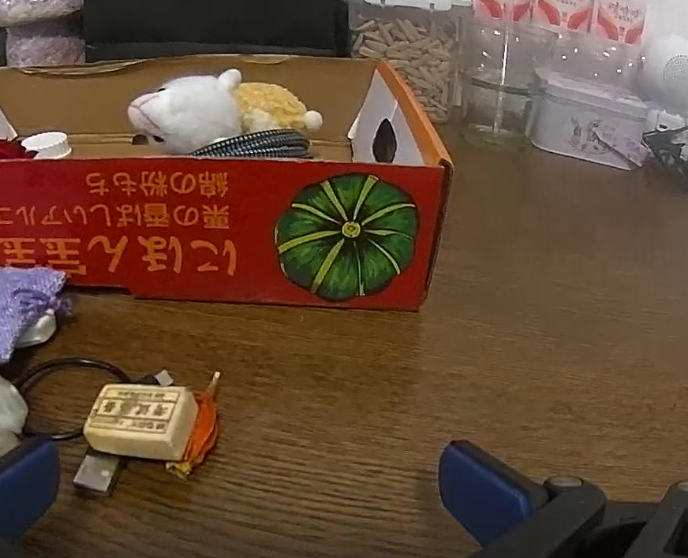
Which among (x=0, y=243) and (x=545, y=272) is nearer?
(x=0, y=243)

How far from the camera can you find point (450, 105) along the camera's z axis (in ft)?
1.724

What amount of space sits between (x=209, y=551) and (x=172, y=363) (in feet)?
0.285

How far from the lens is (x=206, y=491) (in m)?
0.172

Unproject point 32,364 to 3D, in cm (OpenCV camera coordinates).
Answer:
(-12.4, 3.4, 21.0)

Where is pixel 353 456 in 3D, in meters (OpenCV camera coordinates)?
(0.004, 0.059, 0.190)

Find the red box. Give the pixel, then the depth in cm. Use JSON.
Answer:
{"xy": [124, 233], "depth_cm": 23.4}

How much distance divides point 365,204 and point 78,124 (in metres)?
0.305

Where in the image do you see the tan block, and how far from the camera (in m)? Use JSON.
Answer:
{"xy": [140, 417], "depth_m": 0.166}

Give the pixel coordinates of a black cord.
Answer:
[69,374]

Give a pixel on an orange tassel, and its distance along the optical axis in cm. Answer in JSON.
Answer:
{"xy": [203, 429], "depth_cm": 18.0}

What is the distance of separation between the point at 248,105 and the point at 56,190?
0.572 feet

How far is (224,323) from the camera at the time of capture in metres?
0.246

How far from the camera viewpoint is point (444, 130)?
0.516m

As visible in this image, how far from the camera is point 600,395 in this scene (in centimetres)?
22.7

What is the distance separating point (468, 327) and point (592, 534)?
0.181 meters

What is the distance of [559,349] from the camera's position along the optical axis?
252mm

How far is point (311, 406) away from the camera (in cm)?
20.9

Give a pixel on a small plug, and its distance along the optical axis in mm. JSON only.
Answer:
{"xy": [97, 473], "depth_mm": 165}

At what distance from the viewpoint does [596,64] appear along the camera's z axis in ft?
1.710

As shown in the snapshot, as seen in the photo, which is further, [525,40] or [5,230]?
[525,40]

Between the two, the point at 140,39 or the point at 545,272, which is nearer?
the point at 545,272
